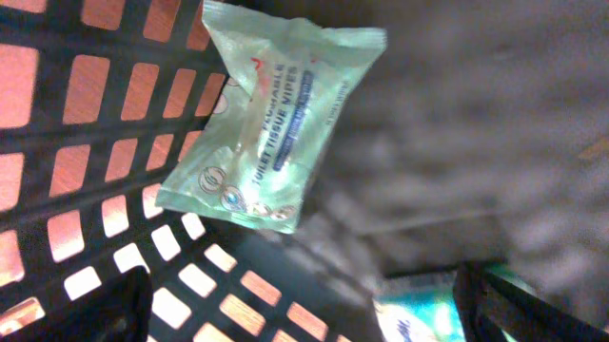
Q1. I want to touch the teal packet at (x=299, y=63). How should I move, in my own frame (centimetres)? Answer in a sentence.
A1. That's 0.2cm to the left, 5.5cm up and 7.4cm forward.

